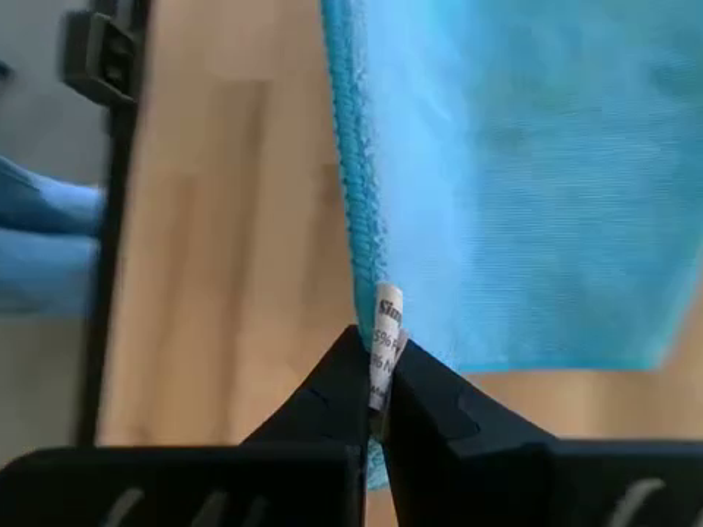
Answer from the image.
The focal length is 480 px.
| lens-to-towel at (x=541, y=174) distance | 27.2 centimeters |
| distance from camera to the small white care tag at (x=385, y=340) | 8.9 centimeters |
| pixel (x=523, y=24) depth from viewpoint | 28.4 centimeters |
